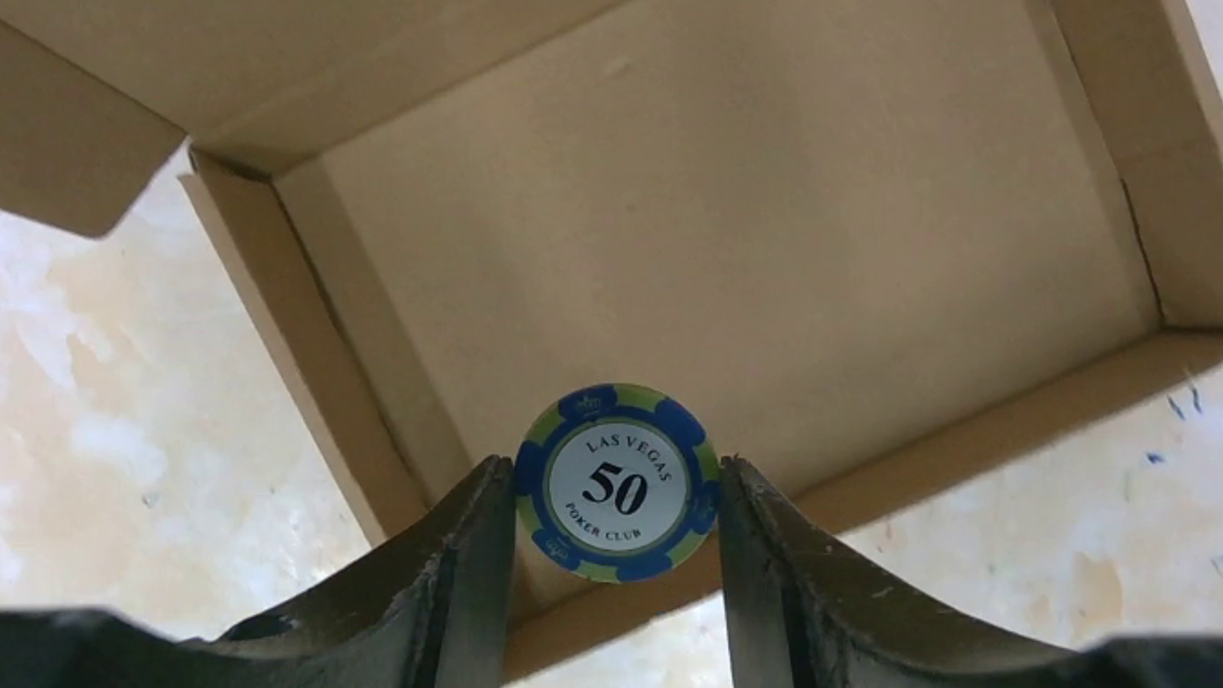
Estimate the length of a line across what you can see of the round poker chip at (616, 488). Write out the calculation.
Physical size ≈ 3.9 cm
Endpoints: (616, 384), (616, 581)
Apparent size = 581 - 384 = 197 px
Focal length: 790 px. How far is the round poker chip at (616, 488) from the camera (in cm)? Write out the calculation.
Depth = focal length × physical size / apparent size = 790 × 3.9 / 197 = 15.6 cm
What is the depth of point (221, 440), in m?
0.204
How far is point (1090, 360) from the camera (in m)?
0.197
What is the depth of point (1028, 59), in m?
0.189
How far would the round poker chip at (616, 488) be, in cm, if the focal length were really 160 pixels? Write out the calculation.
Depth = focal length × physical size / apparent size = 160 × 3.9 / 197 = 3.2 cm
